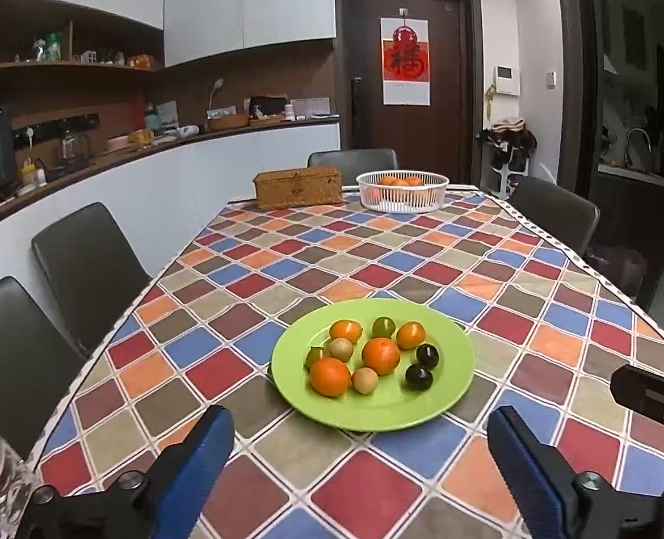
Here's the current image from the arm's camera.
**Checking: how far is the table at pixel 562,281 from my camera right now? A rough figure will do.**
0.5 metres from the camera.

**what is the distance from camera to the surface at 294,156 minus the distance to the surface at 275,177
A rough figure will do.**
by 0.9 metres

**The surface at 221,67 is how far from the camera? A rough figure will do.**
1.9 metres from the camera.

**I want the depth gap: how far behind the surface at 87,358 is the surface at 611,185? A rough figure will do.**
Around 0.8 metres, I think.

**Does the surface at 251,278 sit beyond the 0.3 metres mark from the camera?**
yes

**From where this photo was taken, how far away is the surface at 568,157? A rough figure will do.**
Roughly 1.5 metres.

